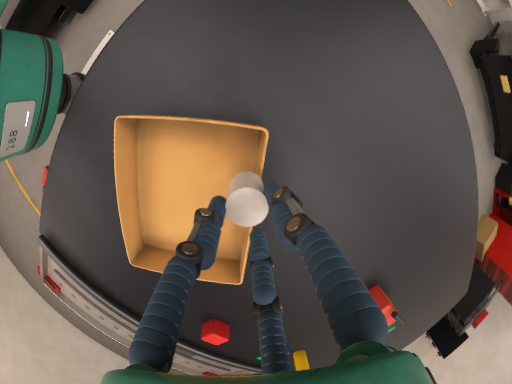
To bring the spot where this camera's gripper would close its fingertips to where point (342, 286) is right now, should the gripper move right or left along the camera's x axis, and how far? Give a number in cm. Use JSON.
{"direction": "right", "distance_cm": 3.1}

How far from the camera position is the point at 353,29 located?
19.5 centimetres

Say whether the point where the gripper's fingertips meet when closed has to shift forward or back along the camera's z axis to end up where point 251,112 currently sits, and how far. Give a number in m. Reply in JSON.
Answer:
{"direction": "forward", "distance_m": 0.074}

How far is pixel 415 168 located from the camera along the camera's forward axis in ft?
0.919

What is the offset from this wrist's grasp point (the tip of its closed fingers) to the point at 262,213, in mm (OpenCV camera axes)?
(11, -3, -2)

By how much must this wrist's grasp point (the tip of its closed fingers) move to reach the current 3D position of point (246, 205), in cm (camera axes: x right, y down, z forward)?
(-0.3, -1.0, -0.5)

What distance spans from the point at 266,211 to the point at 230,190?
3.6cm

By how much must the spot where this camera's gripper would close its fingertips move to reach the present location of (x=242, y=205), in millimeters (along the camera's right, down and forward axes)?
(-6, -10, -5)

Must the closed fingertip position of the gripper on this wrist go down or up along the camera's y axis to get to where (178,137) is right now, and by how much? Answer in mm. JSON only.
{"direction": "up", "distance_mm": 94}

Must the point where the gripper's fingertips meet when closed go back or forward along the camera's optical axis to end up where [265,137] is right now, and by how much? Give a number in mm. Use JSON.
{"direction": "forward", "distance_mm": 30}

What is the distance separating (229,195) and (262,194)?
0.027 m

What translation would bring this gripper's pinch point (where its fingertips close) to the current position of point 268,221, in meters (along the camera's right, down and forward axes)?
(0.024, 0.024, 0.133)

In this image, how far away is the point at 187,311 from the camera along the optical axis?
37.8 centimetres

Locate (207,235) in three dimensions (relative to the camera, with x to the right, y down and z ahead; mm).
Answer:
(-29, 26, 111)

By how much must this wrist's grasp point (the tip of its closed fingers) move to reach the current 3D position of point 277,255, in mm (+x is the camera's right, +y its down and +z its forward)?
(42, 88, 159)

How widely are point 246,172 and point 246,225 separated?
0.188 feet

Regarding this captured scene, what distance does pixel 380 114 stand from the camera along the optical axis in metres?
0.245

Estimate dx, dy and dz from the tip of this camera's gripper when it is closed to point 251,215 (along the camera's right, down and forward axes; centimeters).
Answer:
(0.1, -0.1, -0.2)

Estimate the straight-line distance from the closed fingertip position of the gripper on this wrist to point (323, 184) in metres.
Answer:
0.160

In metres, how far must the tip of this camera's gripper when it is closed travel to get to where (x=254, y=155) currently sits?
0.116
